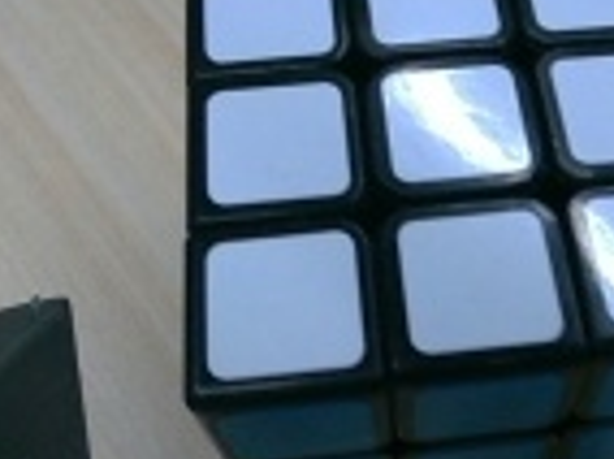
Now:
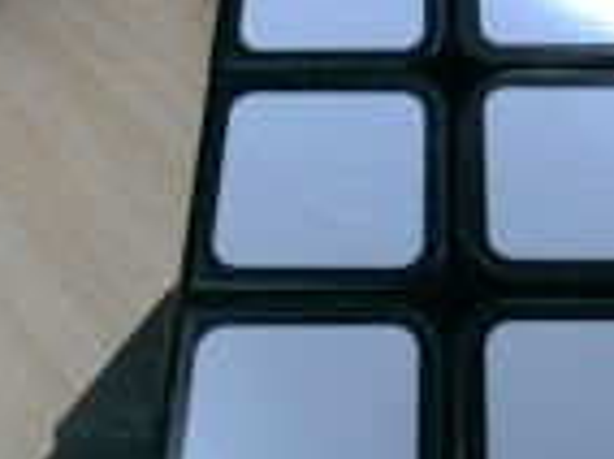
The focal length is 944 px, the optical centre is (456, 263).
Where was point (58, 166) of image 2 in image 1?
out of view
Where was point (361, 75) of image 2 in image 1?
moved
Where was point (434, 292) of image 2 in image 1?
moved
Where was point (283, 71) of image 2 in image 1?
moved
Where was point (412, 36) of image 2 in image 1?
moved
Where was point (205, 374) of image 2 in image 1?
moved
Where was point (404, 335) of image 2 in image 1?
moved
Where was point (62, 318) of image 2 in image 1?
hidden
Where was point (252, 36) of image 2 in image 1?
moved
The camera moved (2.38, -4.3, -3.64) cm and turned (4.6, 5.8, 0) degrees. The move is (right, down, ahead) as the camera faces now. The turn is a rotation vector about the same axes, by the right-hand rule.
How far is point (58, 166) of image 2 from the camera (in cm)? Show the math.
Same point in image 1: out of view, so can't triangulate
Depth ≈ 23.7 cm
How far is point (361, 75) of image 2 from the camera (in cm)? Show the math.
Same point in image 1: it moved, so can't triangulate
Depth ≈ 8.1 cm
